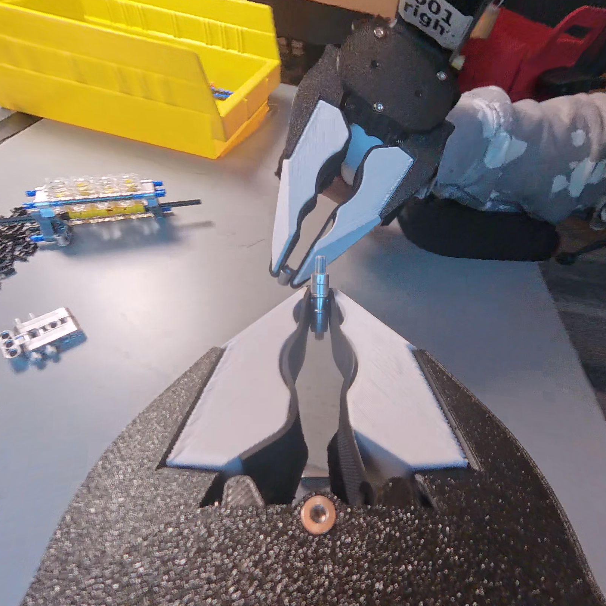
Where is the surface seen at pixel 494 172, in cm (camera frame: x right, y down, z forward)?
(17.6, -11.8, 27.4)

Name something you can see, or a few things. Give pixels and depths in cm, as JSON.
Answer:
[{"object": "grey tabletop", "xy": [160, 353], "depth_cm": 21.3}, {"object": "bush", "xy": [284, 277], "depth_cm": 18.5}, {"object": "small light grey sub-assembly", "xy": [39, 332], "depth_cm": 20.9}]

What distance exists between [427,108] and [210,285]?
19.4cm

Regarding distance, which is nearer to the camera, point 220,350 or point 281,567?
point 281,567

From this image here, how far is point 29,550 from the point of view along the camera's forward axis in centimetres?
14.2

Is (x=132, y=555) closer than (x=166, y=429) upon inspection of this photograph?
Yes

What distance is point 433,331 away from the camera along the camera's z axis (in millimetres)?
245

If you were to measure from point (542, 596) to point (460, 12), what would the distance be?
217mm

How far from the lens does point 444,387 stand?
0.08 metres

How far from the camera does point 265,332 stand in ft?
0.34

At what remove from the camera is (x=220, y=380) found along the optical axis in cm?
8.5

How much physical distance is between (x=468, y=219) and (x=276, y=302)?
22.3 cm

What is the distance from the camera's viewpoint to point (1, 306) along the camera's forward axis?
0.23 metres

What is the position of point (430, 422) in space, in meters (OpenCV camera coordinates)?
(0.031, 0.029, 0.069)

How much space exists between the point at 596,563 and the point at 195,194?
1.384ft

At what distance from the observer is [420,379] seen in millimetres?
82

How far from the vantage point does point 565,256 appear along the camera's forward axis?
55.60 inches

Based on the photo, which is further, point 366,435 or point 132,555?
point 366,435
